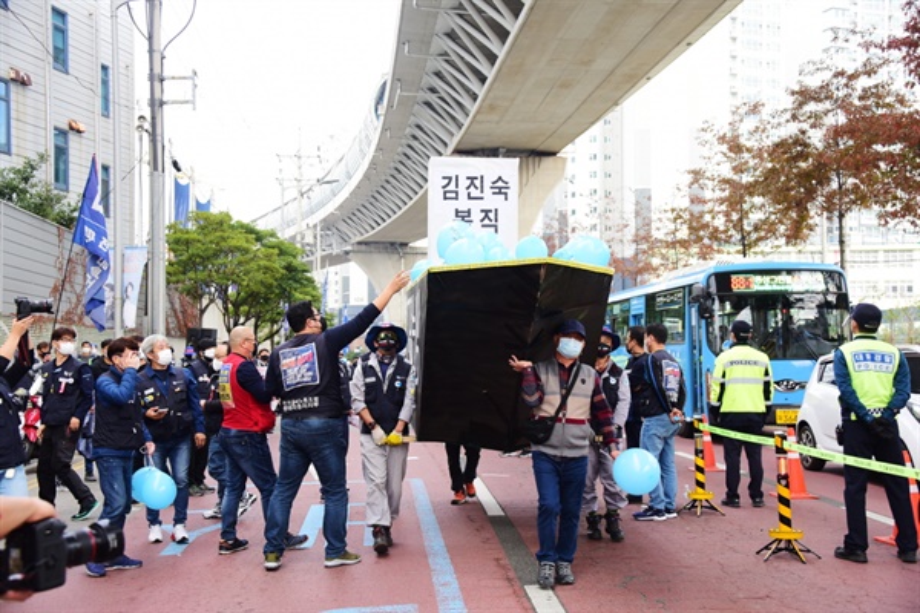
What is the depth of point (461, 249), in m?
6.90
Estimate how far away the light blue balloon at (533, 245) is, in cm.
713.9
